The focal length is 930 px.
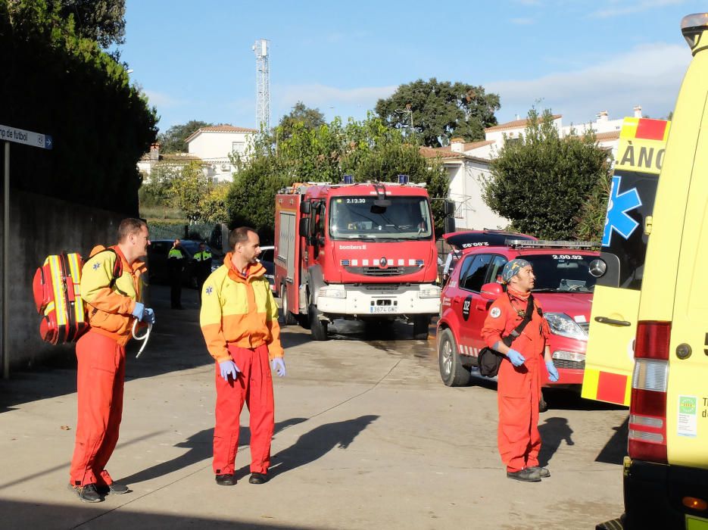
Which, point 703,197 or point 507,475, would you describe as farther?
point 507,475

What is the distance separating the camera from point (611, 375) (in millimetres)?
6344

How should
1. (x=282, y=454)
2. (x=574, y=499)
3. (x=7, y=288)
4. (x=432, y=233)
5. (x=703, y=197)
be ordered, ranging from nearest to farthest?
1. (x=703, y=197)
2. (x=574, y=499)
3. (x=282, y=454)
4. (x=7, y=288)
5. (x=432, y=233)

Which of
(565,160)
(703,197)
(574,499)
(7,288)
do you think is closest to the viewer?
(703,197)

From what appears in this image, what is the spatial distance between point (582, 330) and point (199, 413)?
4.03m

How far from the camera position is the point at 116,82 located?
18.3 m

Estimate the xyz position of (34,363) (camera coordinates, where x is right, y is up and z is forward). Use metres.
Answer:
(-3.85, -1.19, 11.26)

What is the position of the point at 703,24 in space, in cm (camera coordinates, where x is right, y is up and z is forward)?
(153, 106, 410)

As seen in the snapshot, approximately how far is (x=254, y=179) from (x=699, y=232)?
4180 centimetres

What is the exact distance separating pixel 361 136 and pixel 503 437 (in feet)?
129

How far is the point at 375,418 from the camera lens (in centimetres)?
946

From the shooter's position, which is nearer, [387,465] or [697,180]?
[697,180]

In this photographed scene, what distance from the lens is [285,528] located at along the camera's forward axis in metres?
5.57

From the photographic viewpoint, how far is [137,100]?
19766 millimetres

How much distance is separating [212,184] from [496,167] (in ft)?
114

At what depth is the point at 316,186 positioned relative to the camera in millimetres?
18672

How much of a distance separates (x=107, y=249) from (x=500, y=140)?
66.4m

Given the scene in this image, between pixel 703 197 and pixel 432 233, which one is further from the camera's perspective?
pixel 432 233

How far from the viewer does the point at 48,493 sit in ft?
20.2

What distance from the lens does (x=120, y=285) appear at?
6051 mm

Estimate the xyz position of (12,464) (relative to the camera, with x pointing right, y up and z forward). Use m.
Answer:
(-2.51, -1.47, 6.86)

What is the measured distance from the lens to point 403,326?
66.4 ft

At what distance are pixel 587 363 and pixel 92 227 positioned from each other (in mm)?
9171
